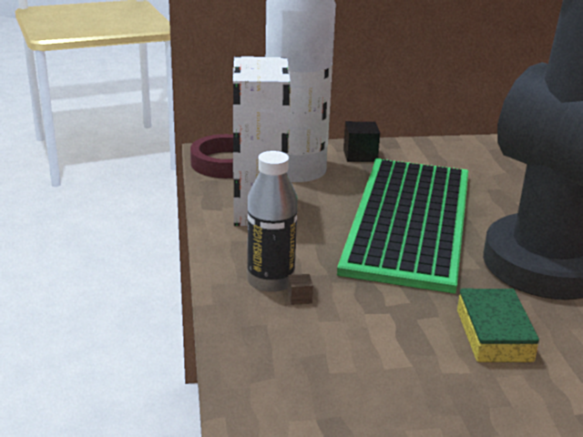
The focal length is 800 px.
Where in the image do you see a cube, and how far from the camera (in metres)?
[361, 141], 1.144 metres

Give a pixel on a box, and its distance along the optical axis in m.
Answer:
(257, 121), 0.917 m

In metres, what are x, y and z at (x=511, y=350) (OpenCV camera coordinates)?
(0.207, 0.125, 0.756)

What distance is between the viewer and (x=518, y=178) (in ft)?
3.693

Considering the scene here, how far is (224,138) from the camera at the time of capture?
3.819 ft

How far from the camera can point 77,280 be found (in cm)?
203.5

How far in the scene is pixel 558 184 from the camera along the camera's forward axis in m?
0.830

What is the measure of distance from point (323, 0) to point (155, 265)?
1249mm

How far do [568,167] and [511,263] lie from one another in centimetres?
12.5

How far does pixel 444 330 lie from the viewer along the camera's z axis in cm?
80.7

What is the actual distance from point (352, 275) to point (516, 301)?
0.585 ft

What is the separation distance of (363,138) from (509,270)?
1.138ft

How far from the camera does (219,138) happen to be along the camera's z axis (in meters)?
1.162

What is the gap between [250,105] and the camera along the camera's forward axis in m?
0.907

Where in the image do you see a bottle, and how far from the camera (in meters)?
(271,225), 0.819 meters

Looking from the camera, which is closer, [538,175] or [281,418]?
[281,418]

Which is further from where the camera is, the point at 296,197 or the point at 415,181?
the point at 415,181

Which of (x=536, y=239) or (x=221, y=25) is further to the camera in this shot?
(x=221, y=25)

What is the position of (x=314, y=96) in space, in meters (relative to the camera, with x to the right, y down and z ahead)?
(0.030, -0.158, 1.042)

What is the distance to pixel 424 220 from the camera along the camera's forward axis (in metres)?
0.979
